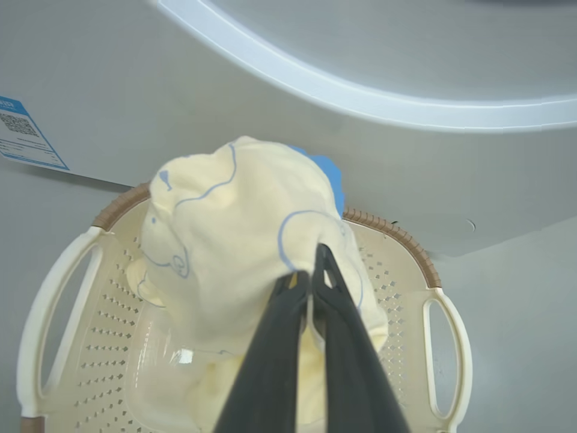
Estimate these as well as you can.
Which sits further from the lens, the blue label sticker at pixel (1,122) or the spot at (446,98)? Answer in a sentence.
The blue label sticker at pixel (1,122) is the farther one.
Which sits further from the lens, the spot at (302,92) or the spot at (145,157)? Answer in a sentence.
The spot at (145,157) is the farther one.
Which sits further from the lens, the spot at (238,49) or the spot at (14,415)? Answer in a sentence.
The spot at (14,415) is the farther one.
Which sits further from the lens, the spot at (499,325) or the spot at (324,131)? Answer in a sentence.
The spot at (499,325) is the farther one.
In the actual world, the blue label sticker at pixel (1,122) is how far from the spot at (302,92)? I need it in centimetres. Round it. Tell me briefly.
About 28 cm, straight-line.
